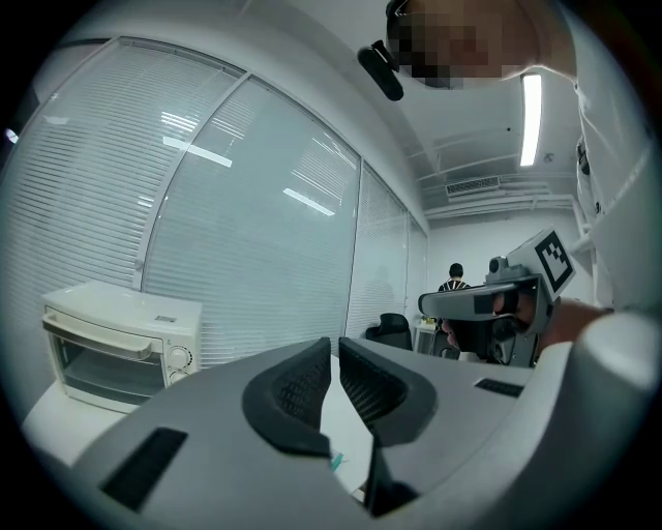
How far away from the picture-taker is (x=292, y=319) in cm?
74.1

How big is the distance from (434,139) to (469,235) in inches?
71.30

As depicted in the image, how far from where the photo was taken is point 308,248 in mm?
824

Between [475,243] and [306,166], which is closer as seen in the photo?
[306,166]

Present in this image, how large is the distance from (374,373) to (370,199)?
1.406m

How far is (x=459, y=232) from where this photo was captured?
2.472 m

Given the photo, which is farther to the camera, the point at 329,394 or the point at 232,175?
the point at 232,175

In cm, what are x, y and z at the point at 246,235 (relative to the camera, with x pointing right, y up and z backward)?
(-36.0, 12.0, -60.3)

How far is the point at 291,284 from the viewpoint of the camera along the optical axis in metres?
0.745

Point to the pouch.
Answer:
[333, 461]

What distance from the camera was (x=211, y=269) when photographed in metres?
0.507

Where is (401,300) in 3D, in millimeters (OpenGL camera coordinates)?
(811, -429, -1700)

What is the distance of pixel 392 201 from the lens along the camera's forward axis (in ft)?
5.337

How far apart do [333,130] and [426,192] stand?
2453 millimetres

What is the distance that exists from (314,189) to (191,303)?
813 mm

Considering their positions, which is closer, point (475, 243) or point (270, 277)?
point (270, 277)

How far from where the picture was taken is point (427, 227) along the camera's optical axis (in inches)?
106.88

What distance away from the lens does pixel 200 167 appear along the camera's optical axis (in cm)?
45.2
